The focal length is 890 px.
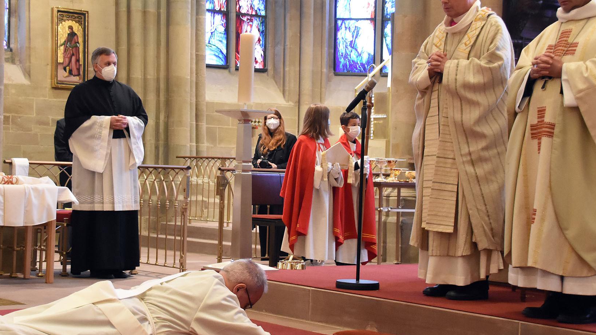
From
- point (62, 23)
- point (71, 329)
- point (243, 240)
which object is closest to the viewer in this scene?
point (71, 329)

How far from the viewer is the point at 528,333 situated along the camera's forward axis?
4391mm

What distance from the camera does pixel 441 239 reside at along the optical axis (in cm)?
516

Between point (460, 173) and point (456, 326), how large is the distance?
888mm

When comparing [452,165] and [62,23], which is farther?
[62,23]

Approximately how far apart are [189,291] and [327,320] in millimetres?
1703

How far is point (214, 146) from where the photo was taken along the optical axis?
15953 mm

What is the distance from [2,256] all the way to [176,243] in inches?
173

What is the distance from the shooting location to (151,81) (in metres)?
14.6

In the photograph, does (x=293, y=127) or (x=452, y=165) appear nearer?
(x=452, y=165)

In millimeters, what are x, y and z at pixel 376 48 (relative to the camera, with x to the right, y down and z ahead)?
(1517, -2310, 17379)

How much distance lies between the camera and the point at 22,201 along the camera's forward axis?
733cm

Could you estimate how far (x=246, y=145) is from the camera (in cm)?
691

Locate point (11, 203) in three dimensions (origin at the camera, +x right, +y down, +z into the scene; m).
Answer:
(-2.38, 0.30, 7.31)

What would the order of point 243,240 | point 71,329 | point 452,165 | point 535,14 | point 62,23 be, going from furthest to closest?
1. point 62,23
2. point 535,14
3. point 243,240
4. point 452,165
5. point 71,329

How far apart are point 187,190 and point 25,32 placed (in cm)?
626

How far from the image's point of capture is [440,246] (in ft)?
16.9

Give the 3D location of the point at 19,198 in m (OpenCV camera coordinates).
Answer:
(-2.32, 0.26, 7.33)

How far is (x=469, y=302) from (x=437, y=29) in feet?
5.61

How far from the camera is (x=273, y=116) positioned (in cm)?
1010

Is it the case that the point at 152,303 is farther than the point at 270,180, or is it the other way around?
the point at 270,180

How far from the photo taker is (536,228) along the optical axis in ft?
14.6

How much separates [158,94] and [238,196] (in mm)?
7998
